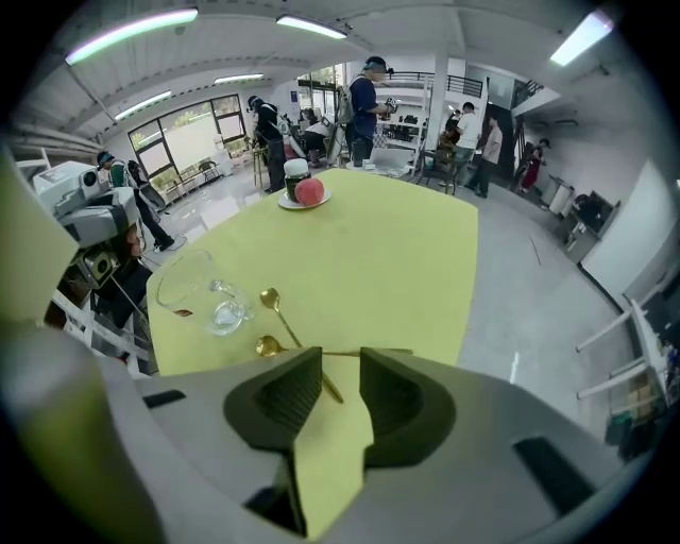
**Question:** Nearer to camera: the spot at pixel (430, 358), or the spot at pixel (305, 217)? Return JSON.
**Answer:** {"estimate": "spot at pixel (430, 358)"}

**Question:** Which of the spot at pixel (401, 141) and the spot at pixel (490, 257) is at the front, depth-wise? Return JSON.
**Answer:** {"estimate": "spot at pixel (490, 257)"}

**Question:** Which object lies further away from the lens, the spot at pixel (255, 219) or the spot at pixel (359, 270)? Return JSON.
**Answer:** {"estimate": "spot at pixel (255, 219)"}

